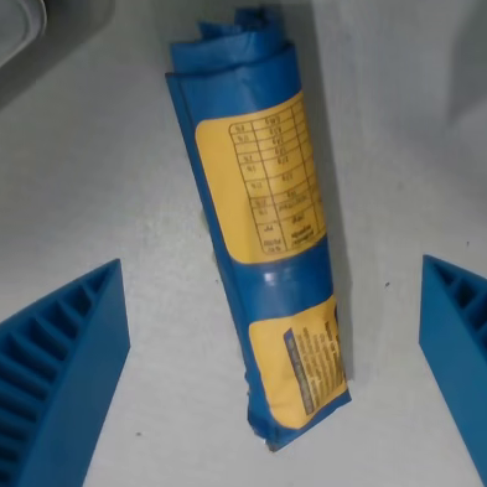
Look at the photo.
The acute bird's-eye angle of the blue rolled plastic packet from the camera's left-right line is 79°.
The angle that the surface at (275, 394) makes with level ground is 16°.
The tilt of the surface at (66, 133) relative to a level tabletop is 0°.
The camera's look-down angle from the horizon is 65°.
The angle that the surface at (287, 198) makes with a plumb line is 73°.
